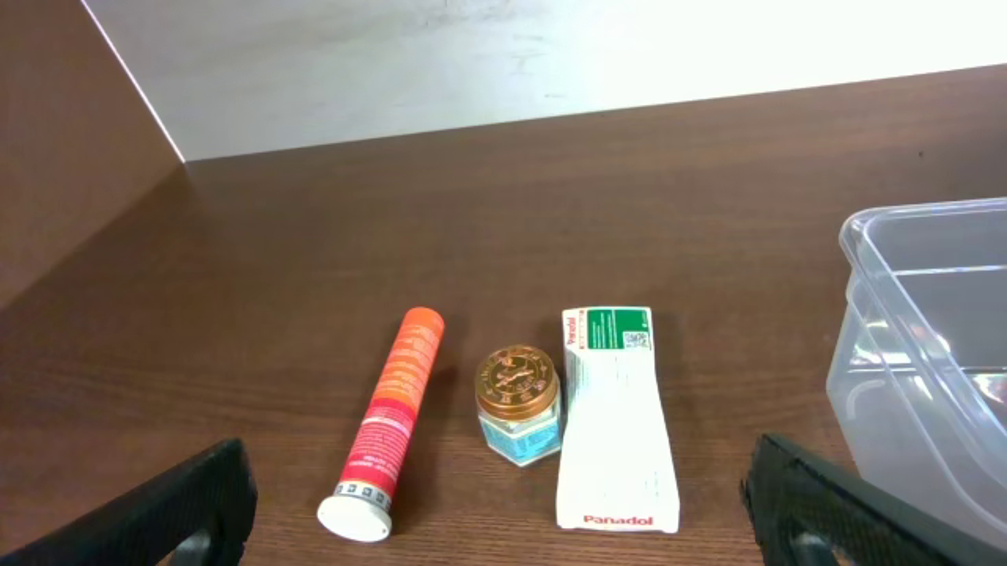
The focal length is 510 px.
[request] Can I get the width of the container at [520, 395], in centimetres?
[reply] 3.9
[request] I need the length of the container at [520, 395]. Measure in centimetres.
[reply] 6.1
[request] How far does the camera sit from the container at [520, 395], in centimetres?
[reply] 23.7
